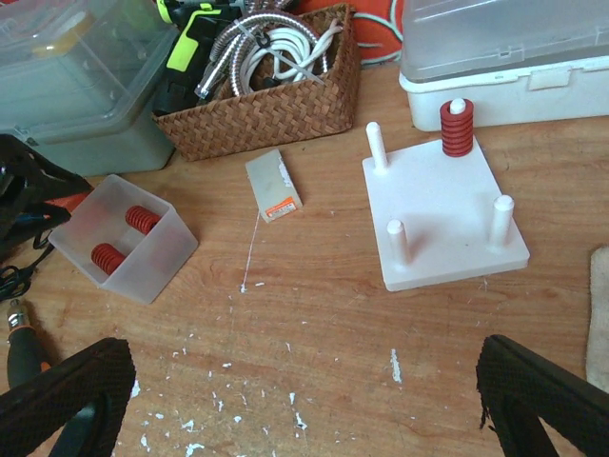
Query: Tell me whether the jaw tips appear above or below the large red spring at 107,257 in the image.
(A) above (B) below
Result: B
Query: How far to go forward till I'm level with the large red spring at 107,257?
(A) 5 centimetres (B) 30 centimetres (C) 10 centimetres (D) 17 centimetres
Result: B
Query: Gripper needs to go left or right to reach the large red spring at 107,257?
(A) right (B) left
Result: B
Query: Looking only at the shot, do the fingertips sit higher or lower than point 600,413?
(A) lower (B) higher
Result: B
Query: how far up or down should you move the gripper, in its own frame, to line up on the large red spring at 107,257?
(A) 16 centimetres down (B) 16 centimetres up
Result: A
